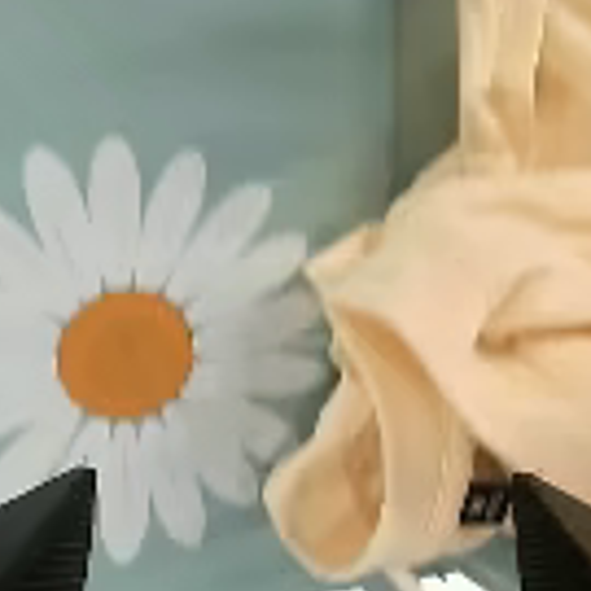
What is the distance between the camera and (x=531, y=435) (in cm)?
26.7

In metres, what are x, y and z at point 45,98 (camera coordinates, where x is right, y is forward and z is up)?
(-0.063, 0.271, 0.050)

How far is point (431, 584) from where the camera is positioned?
0.338 m

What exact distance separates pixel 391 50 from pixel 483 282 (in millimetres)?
85

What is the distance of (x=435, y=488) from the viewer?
0.922ft

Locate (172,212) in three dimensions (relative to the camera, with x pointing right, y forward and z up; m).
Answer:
(-0.033, 0.287, 0.023)

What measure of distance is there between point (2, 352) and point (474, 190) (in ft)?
0.421

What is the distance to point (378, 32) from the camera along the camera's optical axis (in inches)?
12.14

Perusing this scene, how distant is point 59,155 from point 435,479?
0.130 meters

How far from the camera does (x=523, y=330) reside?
0.894 ft

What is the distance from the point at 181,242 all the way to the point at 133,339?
29 mm

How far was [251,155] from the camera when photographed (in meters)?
0.295

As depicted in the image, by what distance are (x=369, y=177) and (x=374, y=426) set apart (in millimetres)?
74

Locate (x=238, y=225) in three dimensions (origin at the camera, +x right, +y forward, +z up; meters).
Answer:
(-0.016, 0.296, 0.020)

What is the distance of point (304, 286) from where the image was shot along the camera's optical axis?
0.306 meters

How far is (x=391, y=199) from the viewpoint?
0.315 m

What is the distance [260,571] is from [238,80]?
143mm

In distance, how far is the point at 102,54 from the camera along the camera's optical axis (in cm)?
27.7
